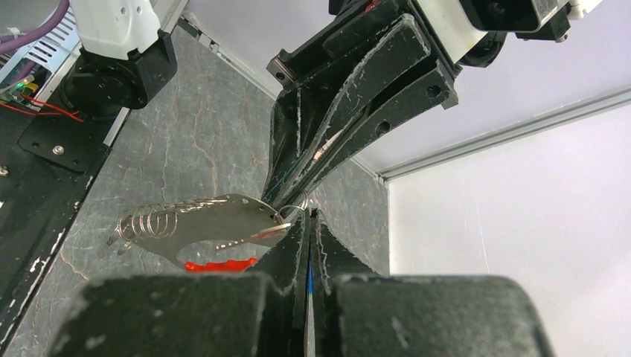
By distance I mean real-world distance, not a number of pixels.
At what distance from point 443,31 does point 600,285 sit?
0.694 meters

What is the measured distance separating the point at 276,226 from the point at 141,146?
36.4 cm

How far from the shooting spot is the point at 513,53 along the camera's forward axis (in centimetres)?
63.4

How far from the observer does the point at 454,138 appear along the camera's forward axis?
868 millimetres

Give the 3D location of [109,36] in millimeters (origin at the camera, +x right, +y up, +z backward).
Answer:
(-190, 133, -296)

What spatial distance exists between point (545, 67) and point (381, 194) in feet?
1.599

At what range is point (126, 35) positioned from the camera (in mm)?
299

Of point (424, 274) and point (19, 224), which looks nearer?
point (19, 224)

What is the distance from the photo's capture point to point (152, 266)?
420 millimetres

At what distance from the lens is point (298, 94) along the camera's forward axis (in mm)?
196

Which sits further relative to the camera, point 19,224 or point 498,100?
point 498,100

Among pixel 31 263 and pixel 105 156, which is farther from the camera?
pixel 105 156

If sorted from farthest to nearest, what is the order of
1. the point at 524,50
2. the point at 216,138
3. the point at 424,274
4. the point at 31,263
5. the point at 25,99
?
1. the point at 424,274
2. the point at 524,50
3. the point at 216,138
4. the point at 25,99
5. the point at 31,263

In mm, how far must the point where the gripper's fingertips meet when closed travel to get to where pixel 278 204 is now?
29

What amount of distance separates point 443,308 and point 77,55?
21.04 inches

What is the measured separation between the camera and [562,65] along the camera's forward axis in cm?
64.4

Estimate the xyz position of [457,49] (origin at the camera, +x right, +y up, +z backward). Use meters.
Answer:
(0.075, 0.068, -0.166)

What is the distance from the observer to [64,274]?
0.349 meters

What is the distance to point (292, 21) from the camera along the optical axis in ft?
2.067

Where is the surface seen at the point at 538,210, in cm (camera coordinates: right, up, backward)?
(50.2, -7.0, -71.4)

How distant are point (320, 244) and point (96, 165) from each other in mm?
414

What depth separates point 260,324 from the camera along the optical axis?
1.30 inches

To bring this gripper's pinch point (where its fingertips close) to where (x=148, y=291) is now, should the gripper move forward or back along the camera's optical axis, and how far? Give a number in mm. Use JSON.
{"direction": "back", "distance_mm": 117}

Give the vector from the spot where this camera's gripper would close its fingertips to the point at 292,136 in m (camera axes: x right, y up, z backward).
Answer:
(-0.011, 0.043, -0.045)

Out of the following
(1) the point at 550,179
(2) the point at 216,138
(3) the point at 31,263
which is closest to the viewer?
(3) the point at 31,263

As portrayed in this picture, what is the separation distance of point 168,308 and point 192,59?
61.5 cm

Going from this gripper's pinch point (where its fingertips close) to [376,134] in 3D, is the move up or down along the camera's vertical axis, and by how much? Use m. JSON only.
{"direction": "up", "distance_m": 0.042}
